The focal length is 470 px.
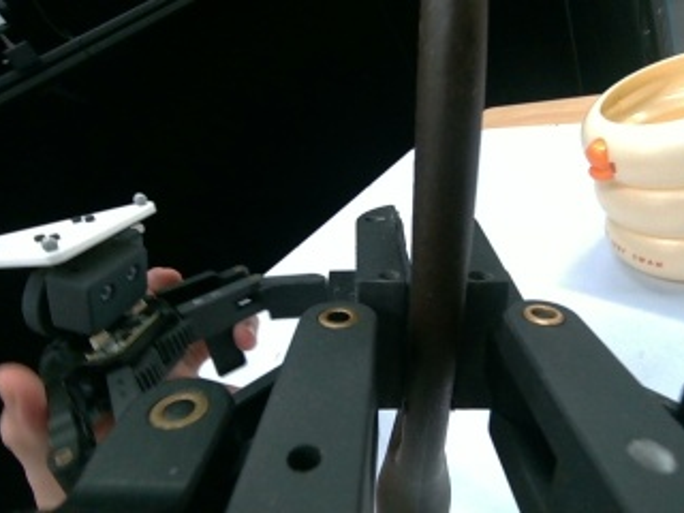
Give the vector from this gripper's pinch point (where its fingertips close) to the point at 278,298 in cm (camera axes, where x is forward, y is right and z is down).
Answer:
(15.0, -5.2, 1.7)

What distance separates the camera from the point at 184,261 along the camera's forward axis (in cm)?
120.4

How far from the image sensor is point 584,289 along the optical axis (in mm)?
282

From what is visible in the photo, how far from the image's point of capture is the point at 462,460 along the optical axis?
23.8cm

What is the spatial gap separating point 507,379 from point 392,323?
22 mm

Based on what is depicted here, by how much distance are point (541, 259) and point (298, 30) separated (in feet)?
3.550

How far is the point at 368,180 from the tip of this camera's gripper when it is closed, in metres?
1.317

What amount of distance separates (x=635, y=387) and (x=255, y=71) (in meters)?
1.240

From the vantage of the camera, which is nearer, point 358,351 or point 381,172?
point 358,351

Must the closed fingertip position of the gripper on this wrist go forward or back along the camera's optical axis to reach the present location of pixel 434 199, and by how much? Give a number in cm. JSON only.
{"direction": "back", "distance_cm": 4.3}

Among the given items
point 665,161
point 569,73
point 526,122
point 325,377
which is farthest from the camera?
point 569,73

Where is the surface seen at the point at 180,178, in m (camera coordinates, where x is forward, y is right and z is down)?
(1.152, -0.385, -0.188)

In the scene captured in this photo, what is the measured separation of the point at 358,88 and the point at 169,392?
1355mm

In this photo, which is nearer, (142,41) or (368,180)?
(142,41)

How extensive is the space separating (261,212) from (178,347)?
1.048 m

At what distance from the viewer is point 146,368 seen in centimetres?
21.9

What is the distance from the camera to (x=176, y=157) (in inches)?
44.69

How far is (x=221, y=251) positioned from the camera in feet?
4.069

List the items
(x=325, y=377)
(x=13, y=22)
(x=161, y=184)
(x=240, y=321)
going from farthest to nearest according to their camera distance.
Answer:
(x=161, y=184)
(x=13, y=22)
(x=240, y=321)
(x=325, y=377)

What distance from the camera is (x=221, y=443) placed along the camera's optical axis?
0.056 m

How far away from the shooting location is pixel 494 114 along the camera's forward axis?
2.072ft

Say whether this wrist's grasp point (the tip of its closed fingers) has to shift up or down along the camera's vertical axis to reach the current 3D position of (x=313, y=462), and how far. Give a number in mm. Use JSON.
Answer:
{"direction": "down", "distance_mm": 17}

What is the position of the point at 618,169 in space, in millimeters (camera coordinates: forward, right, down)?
(225, 141, -44)

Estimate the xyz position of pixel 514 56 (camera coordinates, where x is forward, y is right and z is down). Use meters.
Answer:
(1.326, 0.508, -0.589)

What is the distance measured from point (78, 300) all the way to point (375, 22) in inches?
51.44

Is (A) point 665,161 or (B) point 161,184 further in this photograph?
(B) point 161,184

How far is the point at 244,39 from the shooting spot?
1.141 metres
